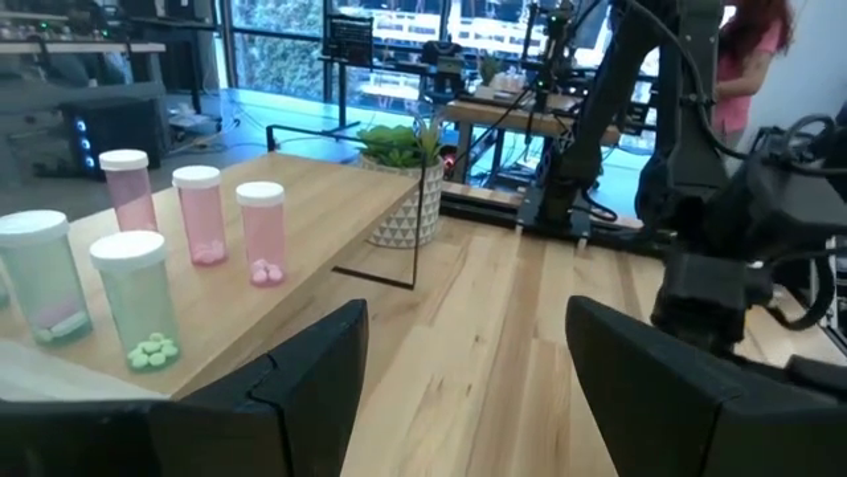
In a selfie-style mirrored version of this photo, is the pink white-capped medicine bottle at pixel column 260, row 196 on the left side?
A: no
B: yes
A
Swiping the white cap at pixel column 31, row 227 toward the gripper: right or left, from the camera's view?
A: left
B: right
B
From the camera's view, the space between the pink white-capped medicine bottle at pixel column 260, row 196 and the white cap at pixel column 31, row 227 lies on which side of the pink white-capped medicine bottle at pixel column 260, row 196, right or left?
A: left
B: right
A
